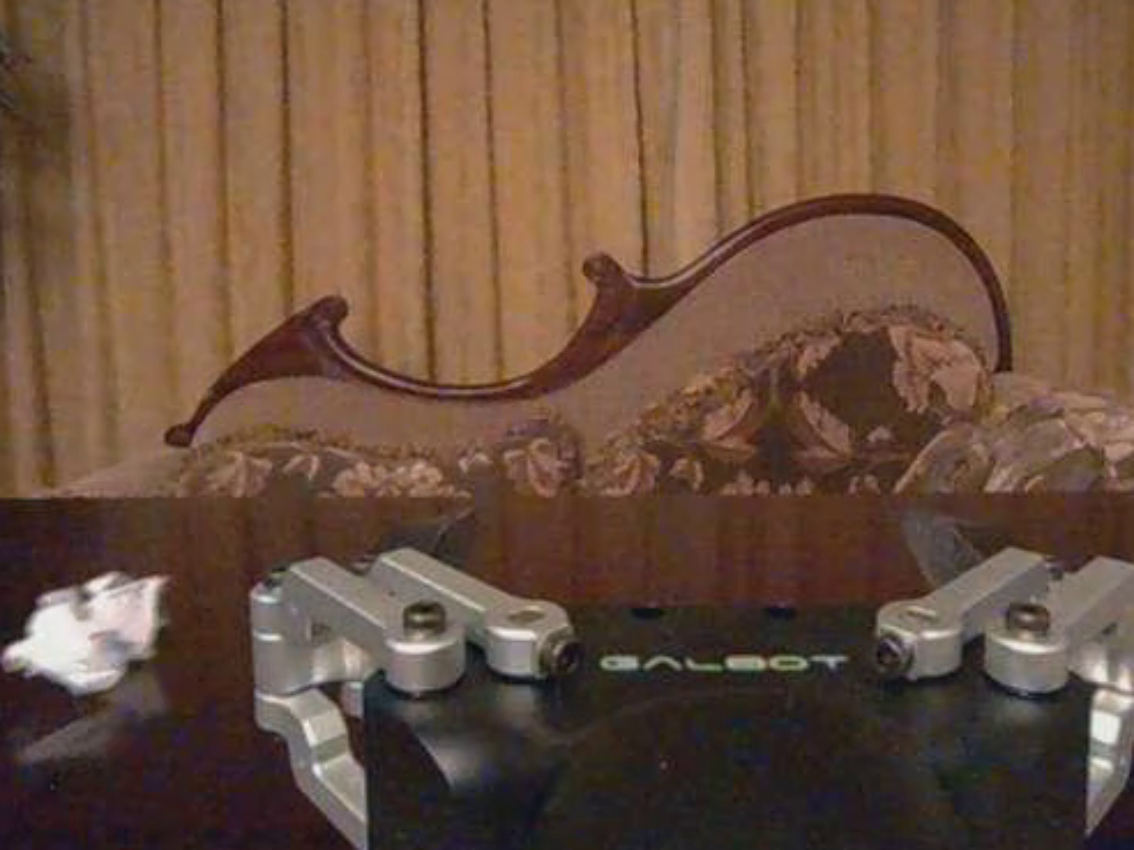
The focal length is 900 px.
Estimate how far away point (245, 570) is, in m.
0.499
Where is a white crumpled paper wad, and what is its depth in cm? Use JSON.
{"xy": [84, 632], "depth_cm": 36.7}
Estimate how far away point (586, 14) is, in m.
2.275
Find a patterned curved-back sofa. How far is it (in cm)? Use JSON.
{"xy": [798, 408], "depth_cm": 152.4}
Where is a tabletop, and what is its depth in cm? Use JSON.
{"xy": [199, 547], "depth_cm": 53.8}
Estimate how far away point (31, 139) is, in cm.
232.8
